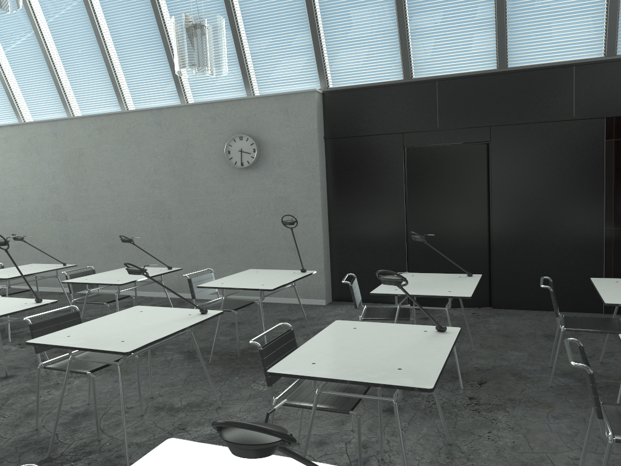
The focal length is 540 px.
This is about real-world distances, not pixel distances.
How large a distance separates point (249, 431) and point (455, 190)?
528 cm

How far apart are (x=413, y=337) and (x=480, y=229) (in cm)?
353

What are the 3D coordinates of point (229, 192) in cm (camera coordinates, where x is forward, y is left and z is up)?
(675, 102, 51)

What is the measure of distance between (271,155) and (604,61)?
363 cm

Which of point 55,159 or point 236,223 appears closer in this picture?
point 236,223

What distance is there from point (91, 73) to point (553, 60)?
231 inches

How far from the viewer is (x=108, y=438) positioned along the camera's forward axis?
3.18m

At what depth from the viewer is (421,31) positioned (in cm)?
578

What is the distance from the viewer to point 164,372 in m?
4.28

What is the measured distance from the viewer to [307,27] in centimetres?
619

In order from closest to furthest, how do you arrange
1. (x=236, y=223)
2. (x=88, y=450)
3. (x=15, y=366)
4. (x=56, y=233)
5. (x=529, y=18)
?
(x=88, y=450) → (x=15, y=366) → (x=529, y=18) → (x=236, y=223) → (x=56, y=233)

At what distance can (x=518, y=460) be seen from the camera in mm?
2755

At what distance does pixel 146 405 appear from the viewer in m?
3.64

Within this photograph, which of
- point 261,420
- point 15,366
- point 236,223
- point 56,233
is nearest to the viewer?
point 261,420

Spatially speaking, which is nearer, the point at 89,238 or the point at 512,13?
the point at 512,13

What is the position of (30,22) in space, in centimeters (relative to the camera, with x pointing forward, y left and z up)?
(736, 384, 288)

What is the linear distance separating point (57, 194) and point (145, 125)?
1.86 meters

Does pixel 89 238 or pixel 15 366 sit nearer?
pixel 15 366

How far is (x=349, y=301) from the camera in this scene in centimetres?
656

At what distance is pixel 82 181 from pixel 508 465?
6772 mm

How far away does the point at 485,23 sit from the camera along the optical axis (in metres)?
5.55

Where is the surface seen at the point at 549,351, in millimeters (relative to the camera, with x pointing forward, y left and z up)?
(4409, -1961, -972)

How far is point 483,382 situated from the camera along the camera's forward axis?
3.80 m
